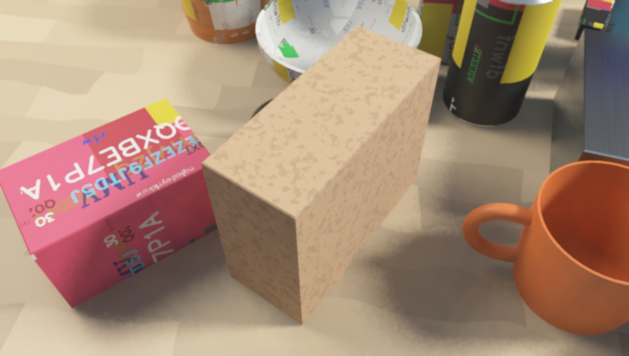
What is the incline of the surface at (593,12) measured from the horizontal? 0 deg
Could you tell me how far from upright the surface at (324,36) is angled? 50 deg
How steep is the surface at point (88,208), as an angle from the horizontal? 0 deg
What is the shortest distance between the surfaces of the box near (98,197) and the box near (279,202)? 3.0 centimetres
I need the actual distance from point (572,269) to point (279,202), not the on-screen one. 16.2 centimetres
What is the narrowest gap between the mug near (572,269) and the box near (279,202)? 5.3 centimetres
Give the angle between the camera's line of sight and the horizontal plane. 50 deg
